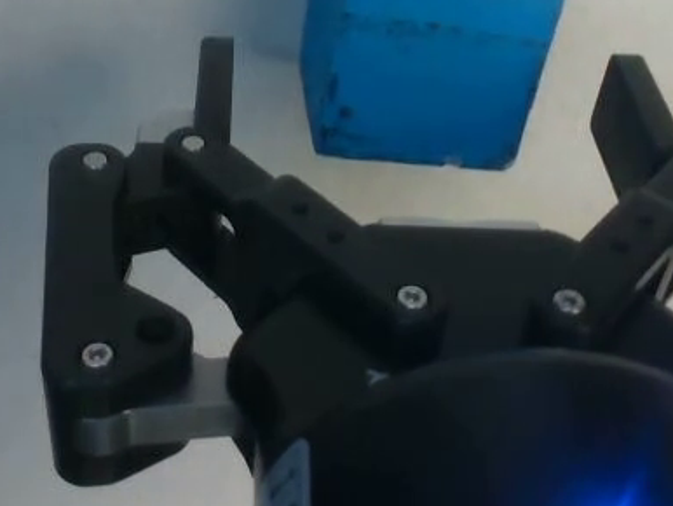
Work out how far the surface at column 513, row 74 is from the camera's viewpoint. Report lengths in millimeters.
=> 245 mm
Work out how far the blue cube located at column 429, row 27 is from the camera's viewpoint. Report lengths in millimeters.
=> 236 mm
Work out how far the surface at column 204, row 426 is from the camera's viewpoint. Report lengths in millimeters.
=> 147 mm
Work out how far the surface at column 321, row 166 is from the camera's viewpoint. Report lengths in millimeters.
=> 317 mm
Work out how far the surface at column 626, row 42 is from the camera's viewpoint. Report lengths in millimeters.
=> 301 mm
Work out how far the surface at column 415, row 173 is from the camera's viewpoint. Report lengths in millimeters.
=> 321 mm
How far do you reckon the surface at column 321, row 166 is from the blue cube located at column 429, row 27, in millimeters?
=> 88 mm
